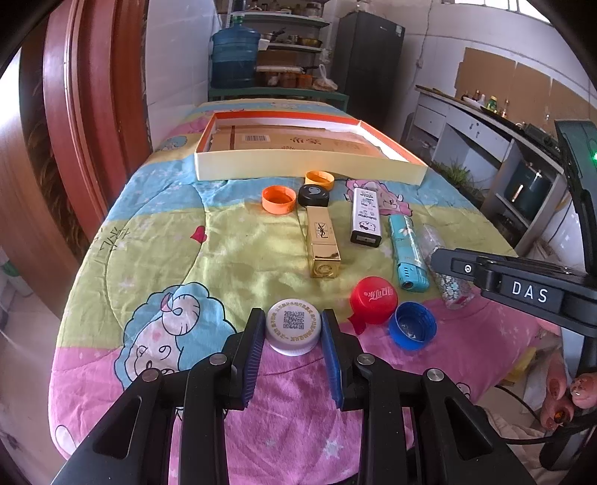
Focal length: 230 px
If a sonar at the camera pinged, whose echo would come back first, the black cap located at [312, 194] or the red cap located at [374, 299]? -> the red cap
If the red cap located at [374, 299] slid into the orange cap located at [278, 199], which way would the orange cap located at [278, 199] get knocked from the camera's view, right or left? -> left
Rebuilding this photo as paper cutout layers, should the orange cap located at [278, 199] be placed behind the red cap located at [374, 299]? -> yes
